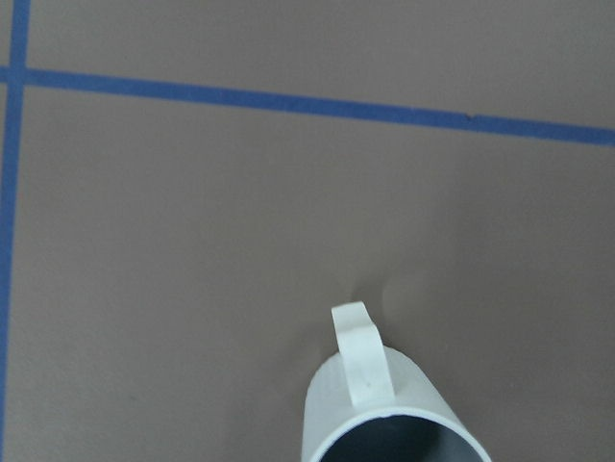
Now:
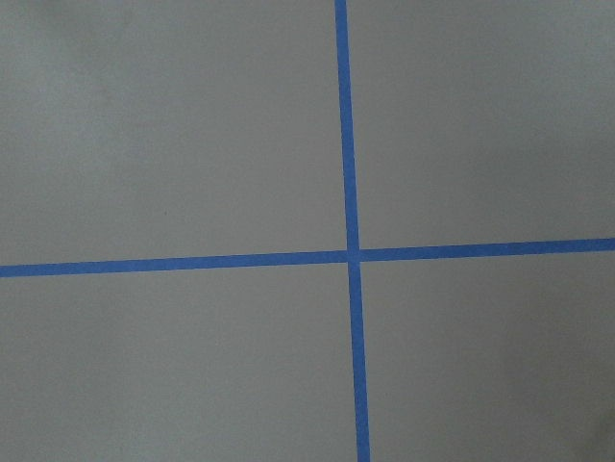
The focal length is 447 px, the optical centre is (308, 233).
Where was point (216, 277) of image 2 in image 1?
out of view
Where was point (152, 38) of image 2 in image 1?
out of view
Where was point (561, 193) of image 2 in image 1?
[308, 34]
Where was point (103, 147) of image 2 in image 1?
out of view
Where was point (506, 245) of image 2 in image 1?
[223, 94]
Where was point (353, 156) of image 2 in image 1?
out of view
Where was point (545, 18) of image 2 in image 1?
out of view
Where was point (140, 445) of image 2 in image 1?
out of view
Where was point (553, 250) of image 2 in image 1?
[282, 109]
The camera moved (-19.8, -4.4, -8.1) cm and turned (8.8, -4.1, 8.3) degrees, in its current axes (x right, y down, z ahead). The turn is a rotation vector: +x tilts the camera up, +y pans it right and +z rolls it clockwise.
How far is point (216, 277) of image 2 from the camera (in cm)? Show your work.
Same point in image 1: out of view, so can't triangulate
Estimated depth ≈ 37.6 cm
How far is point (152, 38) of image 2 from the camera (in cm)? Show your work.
Same point in image 1: out of view, so can't triangulate
Estimated depth ≈ 40.2 cm
